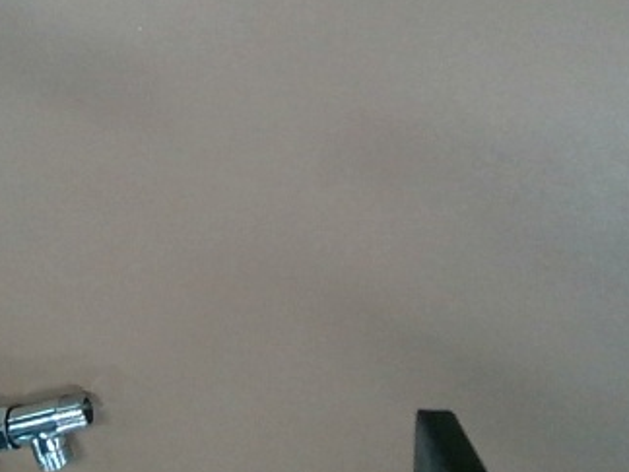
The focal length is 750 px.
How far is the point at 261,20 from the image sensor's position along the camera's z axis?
372 mm

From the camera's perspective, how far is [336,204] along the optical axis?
399 mm

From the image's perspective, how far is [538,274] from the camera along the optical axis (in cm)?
41.0

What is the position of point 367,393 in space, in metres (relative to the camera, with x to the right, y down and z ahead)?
(0.028, 0.086, 0.428)

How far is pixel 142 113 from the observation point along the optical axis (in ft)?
1.260

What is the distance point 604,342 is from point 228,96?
23.8 centimetres

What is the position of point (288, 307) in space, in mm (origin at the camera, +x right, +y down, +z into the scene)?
(-15, 38, 414)

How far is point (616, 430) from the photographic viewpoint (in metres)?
0.435

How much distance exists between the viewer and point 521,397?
429 millimetres

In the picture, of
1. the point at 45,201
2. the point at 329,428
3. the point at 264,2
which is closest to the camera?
the point at 264,2

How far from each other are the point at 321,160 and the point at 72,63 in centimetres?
13.9

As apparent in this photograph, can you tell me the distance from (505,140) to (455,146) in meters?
0.025

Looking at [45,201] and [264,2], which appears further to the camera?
[45,201]

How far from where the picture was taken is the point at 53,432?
414mm

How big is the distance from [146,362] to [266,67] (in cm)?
17.7

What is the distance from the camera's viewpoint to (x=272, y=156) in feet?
1.284

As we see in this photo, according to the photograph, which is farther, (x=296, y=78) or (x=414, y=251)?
(x=414, y=251)

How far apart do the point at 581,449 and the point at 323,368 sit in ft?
0.486

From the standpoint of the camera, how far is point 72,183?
394 mm

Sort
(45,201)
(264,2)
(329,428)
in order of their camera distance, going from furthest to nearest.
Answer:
(329,428) > (45,201) > (264,2)

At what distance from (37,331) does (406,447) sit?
0.217 metres

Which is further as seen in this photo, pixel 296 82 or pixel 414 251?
pixel 414 251

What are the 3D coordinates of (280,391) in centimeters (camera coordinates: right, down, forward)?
(-2.0, 8.5, 42.8)
